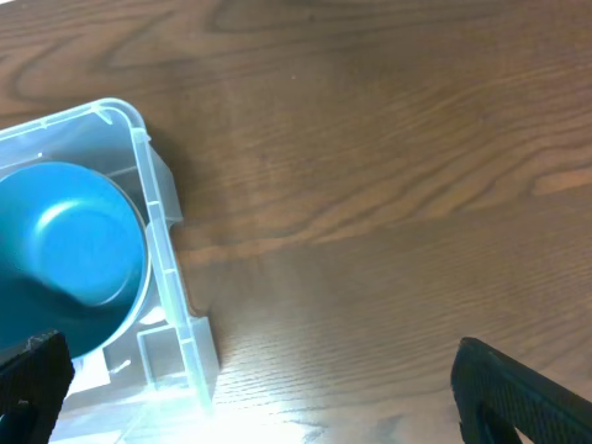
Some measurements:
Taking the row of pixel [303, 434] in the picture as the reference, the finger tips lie above it.
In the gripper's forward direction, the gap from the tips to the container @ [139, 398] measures 22.6 centimetres.
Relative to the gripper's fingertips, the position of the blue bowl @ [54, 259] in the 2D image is higher.
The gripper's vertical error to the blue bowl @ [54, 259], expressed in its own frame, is 12.9 centimetres down.
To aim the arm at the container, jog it 12.1 centimetres to the left and 26.8 centimetres down.
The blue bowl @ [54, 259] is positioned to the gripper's left.
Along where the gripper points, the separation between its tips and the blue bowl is 27.0 centimetres.
